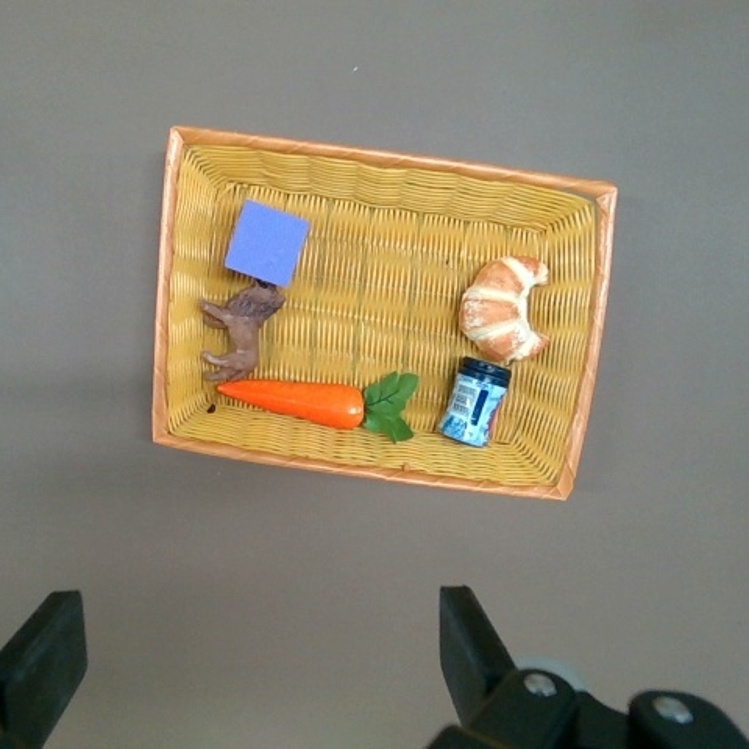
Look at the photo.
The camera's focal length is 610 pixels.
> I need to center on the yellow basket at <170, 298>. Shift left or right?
Left.
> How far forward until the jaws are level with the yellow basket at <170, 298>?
39 centimeters.
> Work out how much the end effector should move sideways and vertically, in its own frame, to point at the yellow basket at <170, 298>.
Left: 11 centimeters; up: 9 centimeters.
